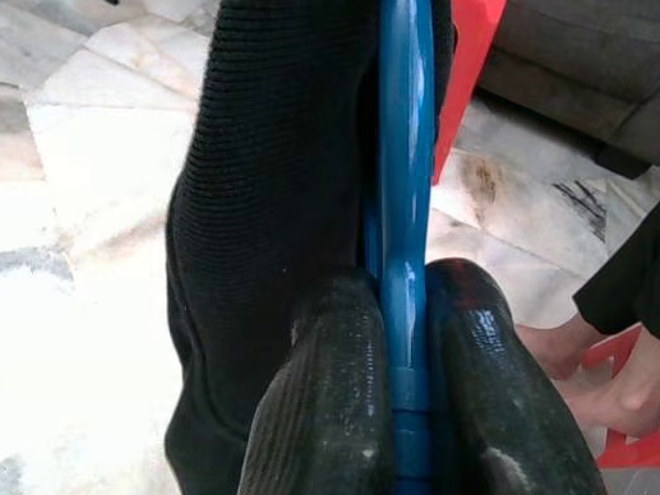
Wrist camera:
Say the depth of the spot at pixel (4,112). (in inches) 42.5 inches
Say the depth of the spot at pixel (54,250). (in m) 0.920 meters
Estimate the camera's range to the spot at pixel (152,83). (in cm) 122.9 centimeters
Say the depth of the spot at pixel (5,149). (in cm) 102.5 centimeters
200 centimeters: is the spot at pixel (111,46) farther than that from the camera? no
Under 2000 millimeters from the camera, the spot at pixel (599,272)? yes
